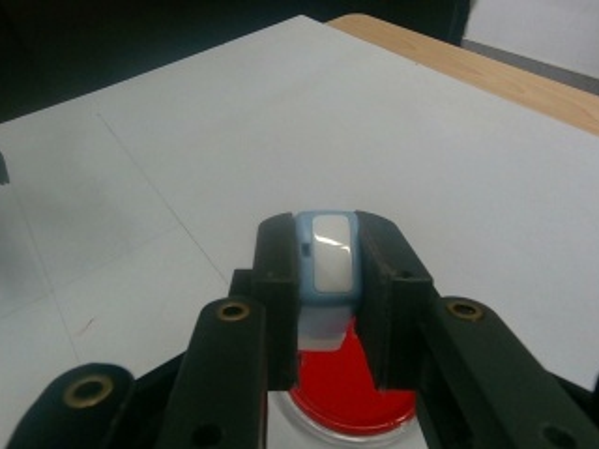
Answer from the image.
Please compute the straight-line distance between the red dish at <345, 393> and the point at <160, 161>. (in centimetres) 24.2
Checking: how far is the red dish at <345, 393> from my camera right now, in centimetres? 18.7
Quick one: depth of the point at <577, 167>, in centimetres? 29.9
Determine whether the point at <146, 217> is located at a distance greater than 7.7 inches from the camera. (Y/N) Y
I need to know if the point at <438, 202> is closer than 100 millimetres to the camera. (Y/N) N
